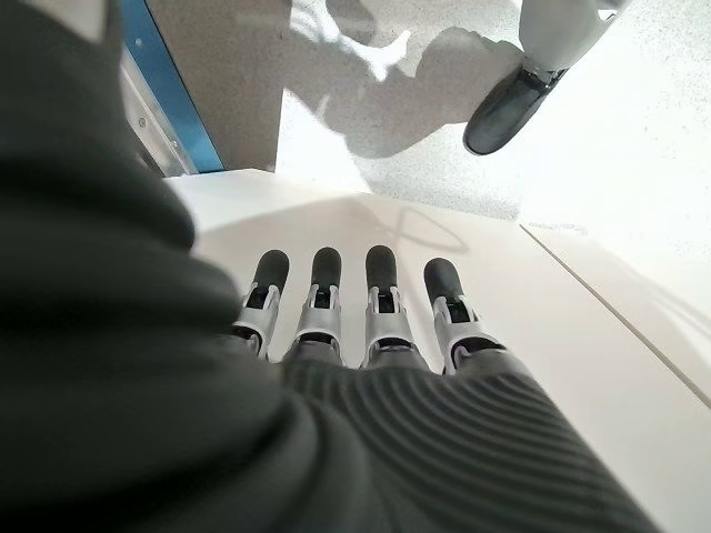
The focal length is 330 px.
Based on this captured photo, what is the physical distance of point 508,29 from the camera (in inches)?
16.52

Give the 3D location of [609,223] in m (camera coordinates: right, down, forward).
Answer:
(0.410, -0.064, 0.475)

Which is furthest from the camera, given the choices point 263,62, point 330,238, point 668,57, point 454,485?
point 263,62

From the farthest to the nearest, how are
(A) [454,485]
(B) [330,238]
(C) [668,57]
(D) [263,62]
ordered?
(D) [263,62]
(C) [668,57]
(B) [330,238]
(A) [454,485]

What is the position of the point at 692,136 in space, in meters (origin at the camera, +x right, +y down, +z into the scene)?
(0.473, -0.170, 0.410)

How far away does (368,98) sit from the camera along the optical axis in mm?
514

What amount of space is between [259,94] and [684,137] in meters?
0.608

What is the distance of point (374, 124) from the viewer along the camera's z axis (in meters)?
0.526

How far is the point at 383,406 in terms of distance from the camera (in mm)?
61

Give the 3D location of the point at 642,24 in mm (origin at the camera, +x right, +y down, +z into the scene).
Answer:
(387, -297, 386)

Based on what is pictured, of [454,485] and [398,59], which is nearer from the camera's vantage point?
[454,485]

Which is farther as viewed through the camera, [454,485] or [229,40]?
[229,40]

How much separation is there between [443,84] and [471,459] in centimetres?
53.2

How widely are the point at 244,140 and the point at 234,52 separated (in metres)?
0.135

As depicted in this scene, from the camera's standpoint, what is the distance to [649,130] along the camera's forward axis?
1.387 feet

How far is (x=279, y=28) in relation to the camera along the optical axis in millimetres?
510

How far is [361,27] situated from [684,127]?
447 mm

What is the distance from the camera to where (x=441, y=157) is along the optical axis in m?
0.512

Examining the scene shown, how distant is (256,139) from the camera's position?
0.591 metres

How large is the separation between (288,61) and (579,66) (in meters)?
0.407

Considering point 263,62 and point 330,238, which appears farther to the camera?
point 263,62

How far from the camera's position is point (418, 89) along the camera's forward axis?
0.485 m

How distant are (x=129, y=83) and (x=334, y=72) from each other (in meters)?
0.311
